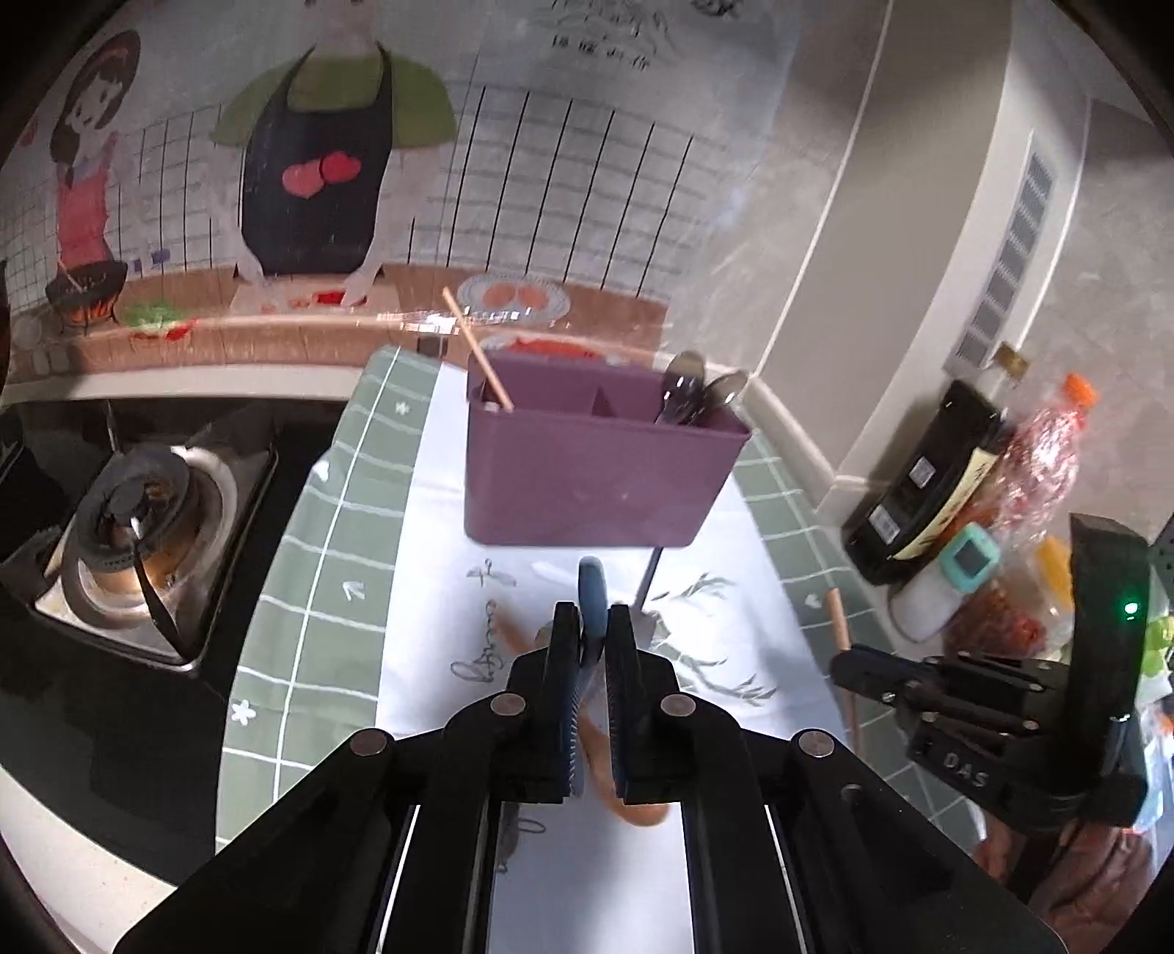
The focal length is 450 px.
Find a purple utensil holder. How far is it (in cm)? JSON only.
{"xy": [569, 468], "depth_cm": 27.4}
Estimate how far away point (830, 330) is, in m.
0.414
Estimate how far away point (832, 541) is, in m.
0.419
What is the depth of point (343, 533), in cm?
27.2
